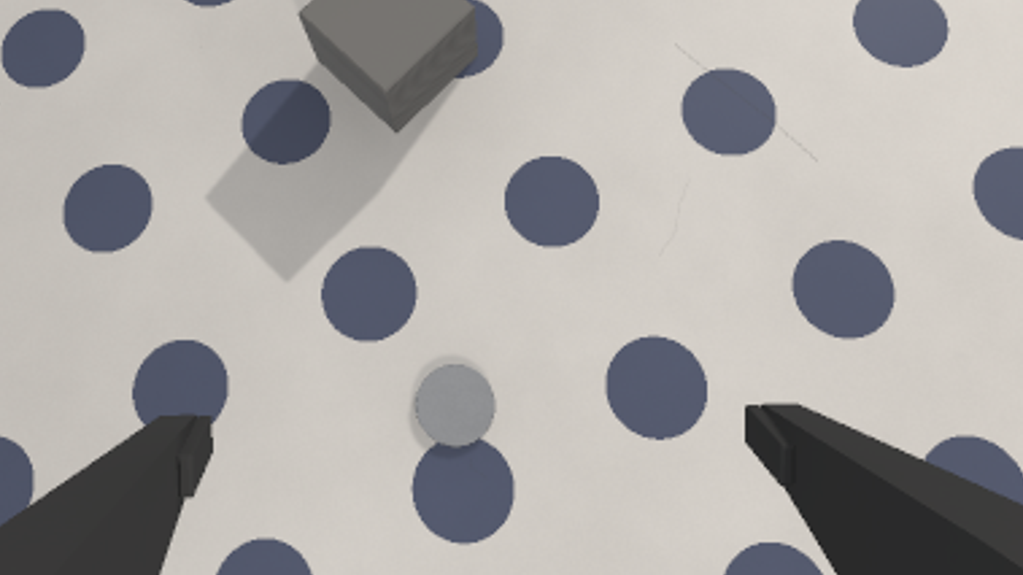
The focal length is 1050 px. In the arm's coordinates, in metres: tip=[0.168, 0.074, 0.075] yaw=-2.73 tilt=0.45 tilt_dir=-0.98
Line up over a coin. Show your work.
Coin: pixel (454, 406)
Where the gripper would land: (488, 452)
Offset right in the image ≈ -0.007 m
Offset up in the image ≈ 0.009 m
Image right, in the arm's axes = (cos(yaw), sin(yaw)) = (cos(-2.73), sin(-2.73)) = (-0.916, -0.400)
Image up, in the arm's axes = (-sin(yaw), cos(yaw)) = (0.400, -0.916)
Move = offset right * image right + offset up * image up = -0.007 * (-0.916, -0.400) + 0.009 * (0.400, -0.916) = (0.010, -0.005) m
Target = tip + move = (0.168, 0.074) + (0.010, -0.005) = (0.178, 0.069) m
Length of the move = sqrt(0.010^2 + (-0.005)^2) = 0.011 m
Already lined up (within 0.02 m)? 0.011 < 0.02, so yes
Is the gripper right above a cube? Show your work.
Cube: pixel (392, 31)
Where the gripper would land: (488, 452)
Offset right in the image ≈ -0.018 m
Offset up in the image ≈ 0.092 m
Image right, in the arm's axes = (cos(yaw), sin(yaw)) = (cos(-2.73), sin(-2.73)) = (-0.916, -0.400)
Image up, in the arm's axes = (-sin(yaw), cos(yaw)) = (0.400, -0.916)
Move = offset right * image right + offset up * image up = -0.018 * (-0.916, -0.400) + 0.092 * (0.400, -0.916) = (0.053, -0.077) m
Target = tip + move = (0.168, 0.074) + (0.053, -0.077) = (0.221, -0.003) m
Length of the move = sqrt(0.053^2 + (-0.077)^2) = 0.093 m
Lined up (within 0.02 m)? 0.093 >= 0.02, so no
